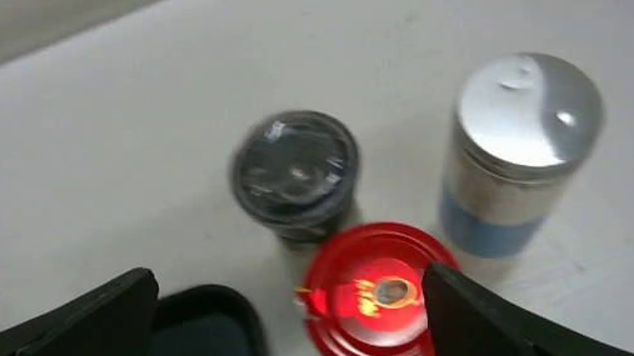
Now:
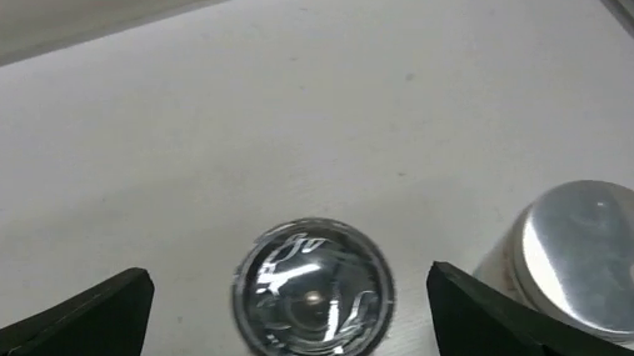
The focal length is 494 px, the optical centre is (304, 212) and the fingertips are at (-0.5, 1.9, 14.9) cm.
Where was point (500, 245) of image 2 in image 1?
[451, 127]
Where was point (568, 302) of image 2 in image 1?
[497, 146]
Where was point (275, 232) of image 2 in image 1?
[263, 122]
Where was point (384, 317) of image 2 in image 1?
[352, 176]
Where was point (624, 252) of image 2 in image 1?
[545, 103]
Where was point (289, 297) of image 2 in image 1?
[275, 168]
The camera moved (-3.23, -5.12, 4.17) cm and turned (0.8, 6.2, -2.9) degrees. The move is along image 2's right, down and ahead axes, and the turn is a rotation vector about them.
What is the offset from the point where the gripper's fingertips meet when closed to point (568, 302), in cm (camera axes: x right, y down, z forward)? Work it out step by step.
Match in image 1: (497, 146)
Lens distortion: small
Without the rotation = (497, 146) rotated by (-0.8, -6.2, 2.9) degrees = (440, 163)
Disparity in y = 163 - 302 = -139 px
Pixels from centre = 163 - 212 = -49 px
Depth = (focal length * move down - pixels from centre * move ahead) / disparity = (494 * (-5.12) - (-49) * 4.17) / (-139) = (-2529.28 - (-204.33)) / (-139) = -2324.95 / (-139) = 16.7 cm
Right of the camera = (x - centre x) * depth / focal length = (568 - 304) * 16.7 / 494 = 8.9 cm
Down from the camera = (y - centre y) * depth / focal length = (302 - 212) * 16.7 / 494 = 3.0 cm
From the fingertips = (right, down, depth) - fingertips = (8.9, 3.0, 16.7) - (-0.5, 1.9, 14.9) = (9.4, 1.1, 1.8) cm
Between the fingers? no
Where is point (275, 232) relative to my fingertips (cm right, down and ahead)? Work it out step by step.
Match in image 1: (263, 122)
Lens distortion: small
Without the rotation = (263, 122) rotated by (-0.8, -6.2, 2.9) degrees = (213, 125)
Disparity in y = 125 - 232 = -107 px
Pixels from centre = 125 - 212 = -87 px
Depth = (focal length * move down - pixels from centre * move ahead) / disparity = (494 * (-5.12) - (-87) * 4.17) / (-107) = (-2529.28 - (-362.79)) / (-107) = -2166.49 / (-107) = 20.2 cm
Right of the camera = (x - centre x) * depth / focal length = (275 - 304) * 20.2 / 494 = -1.2 cm
Down from the camera = (y - centre y) * depth / focal length = (232 - 212) * 20.2 / 494 = 0.8 cm
From the fingertips = (right, down, depth) - fingertips = (-1.2, 0.8, 20.2) - (-0.5, 1.9, 14.9) = (-0.7, -1.1, 5.3) cm
Between the fingers? no
